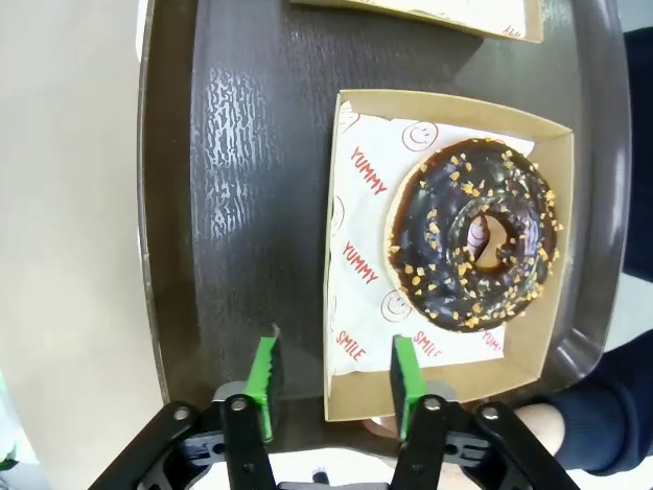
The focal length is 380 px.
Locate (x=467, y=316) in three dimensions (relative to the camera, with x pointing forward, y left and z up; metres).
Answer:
(0.162, -0.064, -0.032)

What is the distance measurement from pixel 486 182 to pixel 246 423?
13.4 cm

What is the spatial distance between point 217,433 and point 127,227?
0.317 meters

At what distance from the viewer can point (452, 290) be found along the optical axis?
159mm

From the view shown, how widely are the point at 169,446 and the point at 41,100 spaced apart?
0.402 meters

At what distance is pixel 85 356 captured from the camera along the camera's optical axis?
0.361 metres

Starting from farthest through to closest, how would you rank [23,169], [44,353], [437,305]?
[44,353] → [23,169] → [437,305]

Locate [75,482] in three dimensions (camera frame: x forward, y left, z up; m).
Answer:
(0.385, 0.369, -0.344)

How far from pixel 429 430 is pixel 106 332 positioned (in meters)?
0.388

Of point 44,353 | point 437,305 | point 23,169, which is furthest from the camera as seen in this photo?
point 44,353

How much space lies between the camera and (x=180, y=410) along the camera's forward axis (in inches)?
3.74

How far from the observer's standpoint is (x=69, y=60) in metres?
0.300

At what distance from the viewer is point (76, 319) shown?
0.352 m

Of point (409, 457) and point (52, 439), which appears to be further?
point (52, 439)

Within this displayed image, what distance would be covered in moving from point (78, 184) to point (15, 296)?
0.532 feet

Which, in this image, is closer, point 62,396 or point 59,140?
point 59,140

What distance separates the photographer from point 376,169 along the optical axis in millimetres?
183

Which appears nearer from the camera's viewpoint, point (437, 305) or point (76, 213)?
point (437, 305)

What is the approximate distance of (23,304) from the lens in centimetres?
33.5

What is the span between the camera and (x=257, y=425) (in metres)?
0.091

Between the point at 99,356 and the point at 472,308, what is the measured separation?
0.396 m

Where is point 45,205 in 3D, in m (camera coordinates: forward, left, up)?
(0.324, 0.300, 0.044)

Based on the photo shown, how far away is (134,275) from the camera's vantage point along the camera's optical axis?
35.8cm
